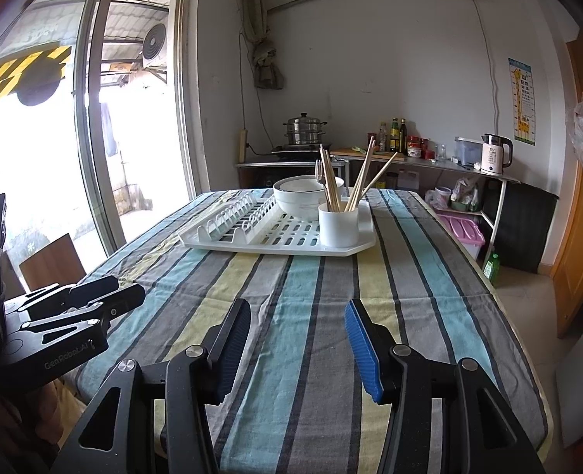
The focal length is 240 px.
Which sits further from the lens, the spot at pixel column 288, row 242 or the spot at pixel column 277, row 174? Answer: spot at pixel column 277, row 174
Which sits further from the lens, the spot at pixel column 126, row 151 or the spot at pixel column 215, row 98? Answer: spot at pixel column 126, row 151
Which sits further from the lens, the spot at pixel column 131, row 142 or the spot at pixel column 423, row 134? Answer: spot at pixel column 131, row 142
